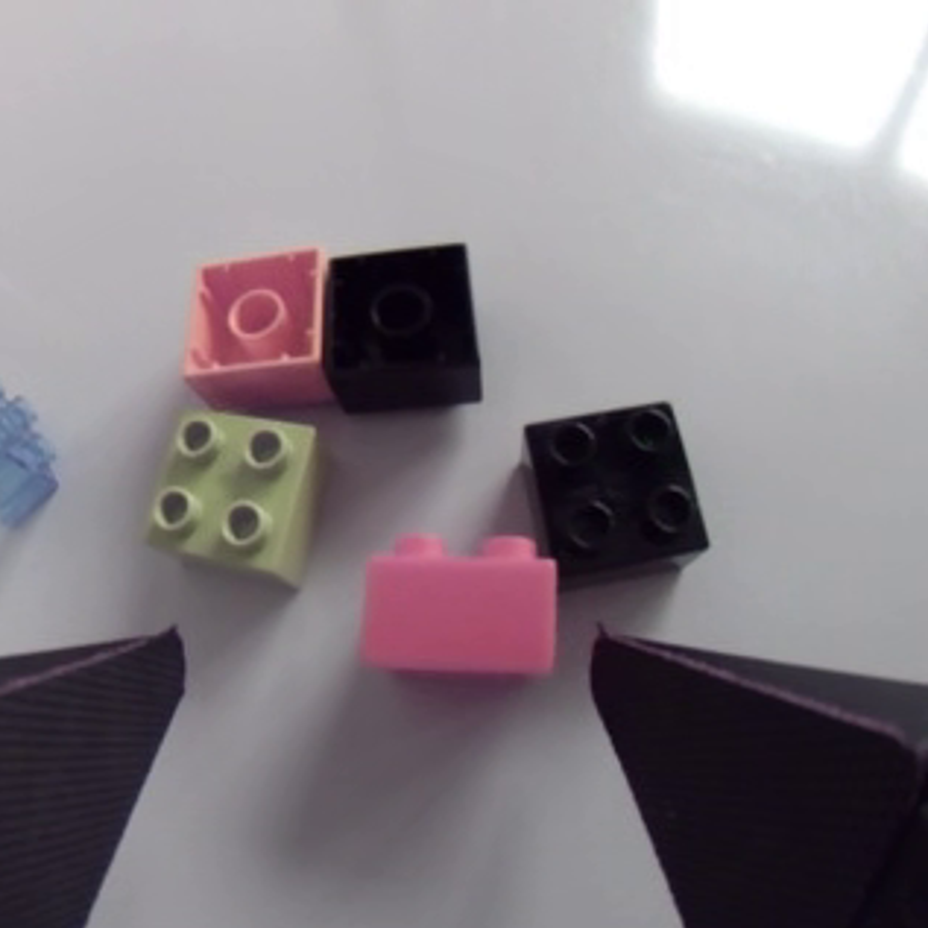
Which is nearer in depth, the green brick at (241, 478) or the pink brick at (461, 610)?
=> pink brick
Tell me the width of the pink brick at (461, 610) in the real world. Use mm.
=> 19
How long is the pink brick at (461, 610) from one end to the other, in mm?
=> 32
